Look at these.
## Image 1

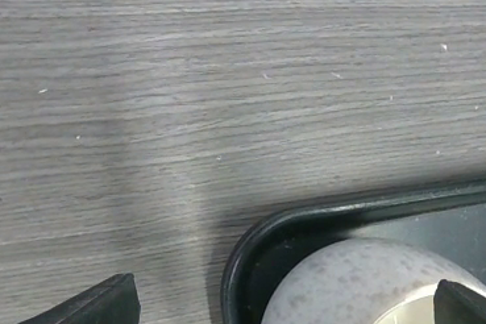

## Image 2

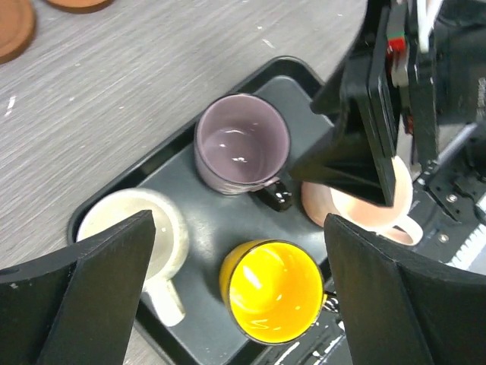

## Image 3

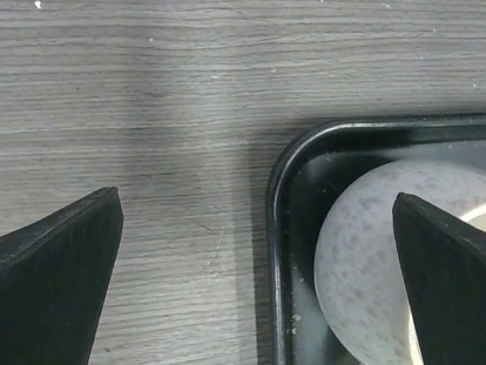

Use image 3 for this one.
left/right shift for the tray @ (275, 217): right by 0.007 metres
